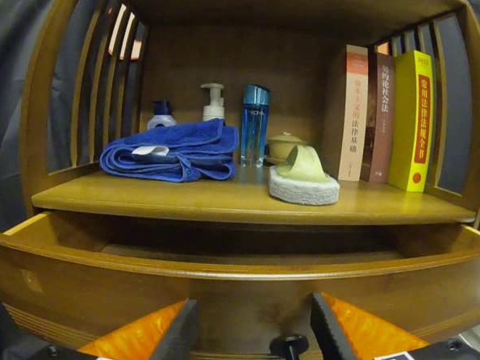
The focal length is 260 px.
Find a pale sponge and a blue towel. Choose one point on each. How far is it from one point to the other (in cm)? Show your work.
Pale sponge: at (303, 186), depth ≈ 27.9 cm
Blue towel: at (199, 141), depth ≈ 37.8 cm
Offset across the image ≈ 15.4 cm
Depth offset = 37.8 - 27.9 = 9.9 cm
Straight-line distance = √(offset across the image² + depth offset²) = √(15.4² + 9.9²) = 18.3 cm
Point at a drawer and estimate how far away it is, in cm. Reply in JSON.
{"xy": [85, 270], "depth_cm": 14.5}
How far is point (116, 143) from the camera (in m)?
0.36
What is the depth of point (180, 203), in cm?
26.5
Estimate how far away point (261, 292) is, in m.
0.15
